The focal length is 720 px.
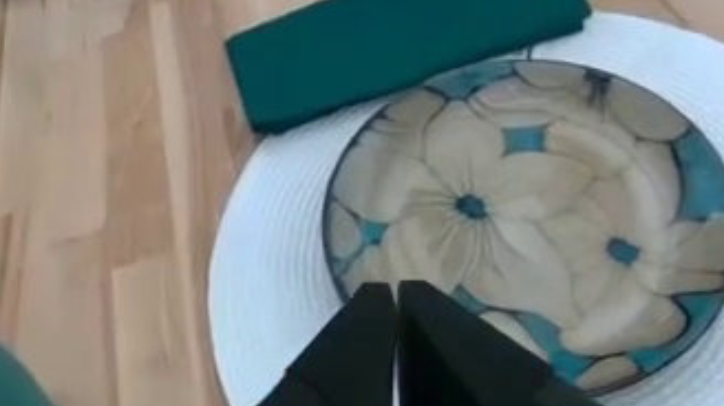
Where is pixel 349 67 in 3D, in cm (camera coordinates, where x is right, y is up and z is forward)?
(-1.0, 9.4, 49.5)

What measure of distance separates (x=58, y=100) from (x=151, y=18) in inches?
4.03

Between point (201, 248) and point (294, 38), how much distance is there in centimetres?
17.7

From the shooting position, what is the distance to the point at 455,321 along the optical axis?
0.291 ft

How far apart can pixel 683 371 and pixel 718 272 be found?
0.166 feet

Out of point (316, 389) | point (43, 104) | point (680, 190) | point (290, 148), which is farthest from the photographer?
point (43, 104)

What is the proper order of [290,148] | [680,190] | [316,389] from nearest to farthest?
[316,389] < [680,190] < [290,148]

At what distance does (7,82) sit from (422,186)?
365 mm

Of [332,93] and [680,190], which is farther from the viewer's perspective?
[332,93]

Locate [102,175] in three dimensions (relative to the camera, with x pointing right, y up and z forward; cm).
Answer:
(-18.2, 1.9, 48.9)

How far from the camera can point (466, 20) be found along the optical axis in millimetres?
501

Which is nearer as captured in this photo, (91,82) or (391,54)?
(391,54)

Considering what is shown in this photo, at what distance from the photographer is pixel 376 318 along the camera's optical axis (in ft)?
0.289

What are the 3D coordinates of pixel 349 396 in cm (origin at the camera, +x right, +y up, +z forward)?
(-0.1, -1.8, 6.8)

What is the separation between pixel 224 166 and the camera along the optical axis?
47.6cm

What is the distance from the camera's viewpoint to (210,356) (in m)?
0.399

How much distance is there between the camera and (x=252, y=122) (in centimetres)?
47.7

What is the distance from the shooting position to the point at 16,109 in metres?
0.545

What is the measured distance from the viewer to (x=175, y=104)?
51.7cm

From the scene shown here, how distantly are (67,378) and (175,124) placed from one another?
0.191 m

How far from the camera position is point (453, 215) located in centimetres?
41.2

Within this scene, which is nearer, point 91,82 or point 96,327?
point 96,327

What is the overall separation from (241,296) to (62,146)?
0.203 m
